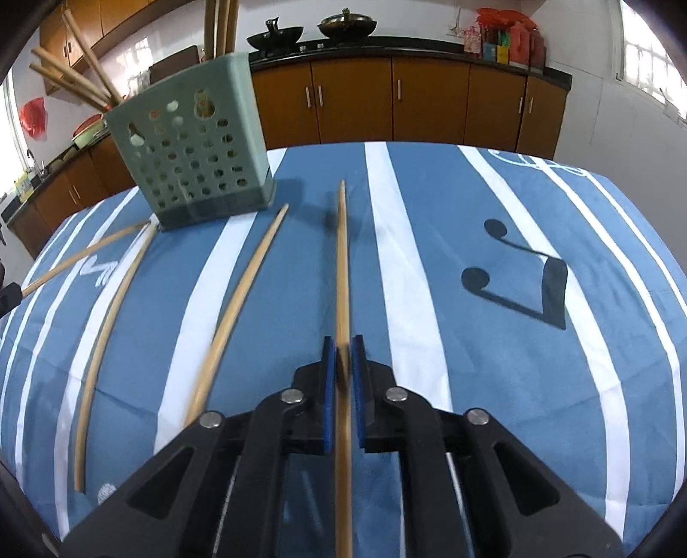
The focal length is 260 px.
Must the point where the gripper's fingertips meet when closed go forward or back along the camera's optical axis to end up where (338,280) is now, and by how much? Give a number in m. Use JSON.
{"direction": "forward", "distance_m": 0.030}

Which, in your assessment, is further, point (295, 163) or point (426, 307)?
point (295, 163)

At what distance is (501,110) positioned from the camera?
40.81 inches

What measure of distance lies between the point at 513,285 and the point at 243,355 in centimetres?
17.6

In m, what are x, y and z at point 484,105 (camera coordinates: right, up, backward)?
(0.761, 0.936, -1.031)

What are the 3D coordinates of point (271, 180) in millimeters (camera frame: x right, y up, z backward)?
(-70, 98, -241)

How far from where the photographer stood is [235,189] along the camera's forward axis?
0.209 metres

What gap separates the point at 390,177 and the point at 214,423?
253 millimetres

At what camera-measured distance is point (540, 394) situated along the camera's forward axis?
0.338ft

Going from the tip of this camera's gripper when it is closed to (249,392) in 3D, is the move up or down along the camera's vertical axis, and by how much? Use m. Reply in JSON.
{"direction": "down", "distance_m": 0.021}

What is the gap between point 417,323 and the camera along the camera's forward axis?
142 millimetres

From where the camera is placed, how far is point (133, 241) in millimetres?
226

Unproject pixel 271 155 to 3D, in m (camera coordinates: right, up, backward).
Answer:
(-0.093, 0.164, -0.312)

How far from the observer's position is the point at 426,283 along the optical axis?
0.159 m

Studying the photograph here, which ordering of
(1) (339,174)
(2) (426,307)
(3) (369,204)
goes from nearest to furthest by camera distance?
(2) (426,307), (3) (369,204), (1) (339,174)

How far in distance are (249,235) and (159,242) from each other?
0.107m

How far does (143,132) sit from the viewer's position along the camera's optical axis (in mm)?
144

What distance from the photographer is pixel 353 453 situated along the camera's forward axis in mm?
100

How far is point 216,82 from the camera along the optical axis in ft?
0.430

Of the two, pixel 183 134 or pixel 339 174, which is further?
pixel 339 174

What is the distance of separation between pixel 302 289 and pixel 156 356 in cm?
11.0

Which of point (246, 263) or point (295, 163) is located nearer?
point (246, 263)

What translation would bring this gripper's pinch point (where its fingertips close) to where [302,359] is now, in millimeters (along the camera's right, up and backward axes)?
(-22, -5, -3)

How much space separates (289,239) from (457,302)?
5.01 inches

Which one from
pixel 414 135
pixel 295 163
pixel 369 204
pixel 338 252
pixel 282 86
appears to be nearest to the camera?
pixel 338 252

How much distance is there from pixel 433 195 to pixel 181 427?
0.858ft

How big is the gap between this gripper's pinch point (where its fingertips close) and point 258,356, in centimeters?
4.7
